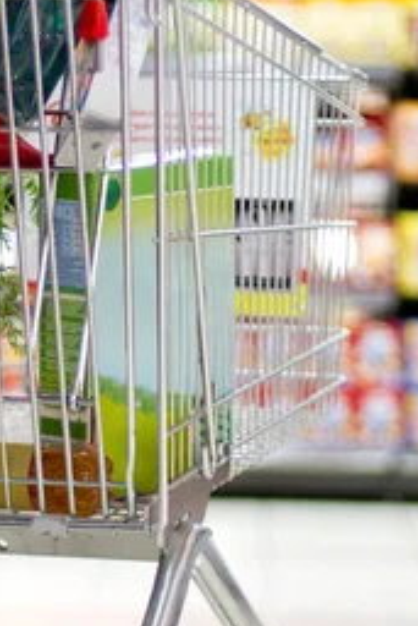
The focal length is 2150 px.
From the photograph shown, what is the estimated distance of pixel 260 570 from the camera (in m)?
5.16

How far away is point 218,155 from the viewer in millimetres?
2327

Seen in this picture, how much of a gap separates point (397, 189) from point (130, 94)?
5.00m

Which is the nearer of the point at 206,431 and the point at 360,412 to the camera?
the point at 206,431

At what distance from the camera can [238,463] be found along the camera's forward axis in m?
2.36

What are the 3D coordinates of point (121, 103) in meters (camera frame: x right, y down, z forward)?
(-0.08, -0.19, 1.98)

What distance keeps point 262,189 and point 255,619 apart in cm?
53

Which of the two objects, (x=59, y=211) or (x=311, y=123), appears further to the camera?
(x=311, y=123)

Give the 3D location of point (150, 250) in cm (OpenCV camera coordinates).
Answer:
(-6, -6, 216)

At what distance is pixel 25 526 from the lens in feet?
6.77

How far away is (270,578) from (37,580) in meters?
0.55

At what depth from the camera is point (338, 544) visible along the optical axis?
18.6 ft

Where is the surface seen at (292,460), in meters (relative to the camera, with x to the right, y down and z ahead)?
(0.26, 0.46, 6.62)

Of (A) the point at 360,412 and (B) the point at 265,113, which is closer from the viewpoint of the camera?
(B) the point at 265,113

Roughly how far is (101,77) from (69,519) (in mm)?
421

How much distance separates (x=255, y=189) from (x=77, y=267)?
523 mm

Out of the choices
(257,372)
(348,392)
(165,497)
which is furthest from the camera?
(348,392)

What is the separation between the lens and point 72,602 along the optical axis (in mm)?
4648

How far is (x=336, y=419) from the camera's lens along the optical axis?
264 inches

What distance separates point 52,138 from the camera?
2.12 metres

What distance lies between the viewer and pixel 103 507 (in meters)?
2.03

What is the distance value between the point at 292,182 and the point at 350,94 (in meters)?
0.26

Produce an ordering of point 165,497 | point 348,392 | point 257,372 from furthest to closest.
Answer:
point 348,392, point 257,372, point 165,497
